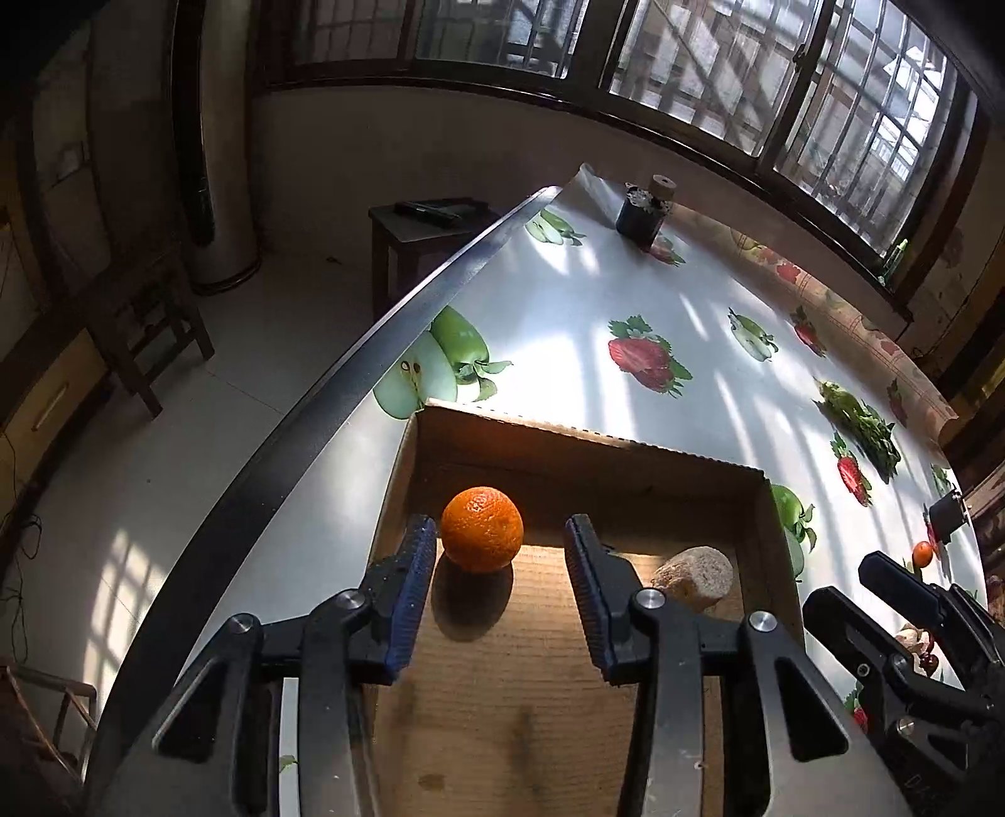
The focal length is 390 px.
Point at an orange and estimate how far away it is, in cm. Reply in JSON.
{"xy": [479, 523], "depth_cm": 13.8}
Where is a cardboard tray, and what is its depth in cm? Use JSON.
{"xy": [500, 719], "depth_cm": 12.3}
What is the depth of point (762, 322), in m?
0.40
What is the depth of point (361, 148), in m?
1.02
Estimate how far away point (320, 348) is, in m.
1.19
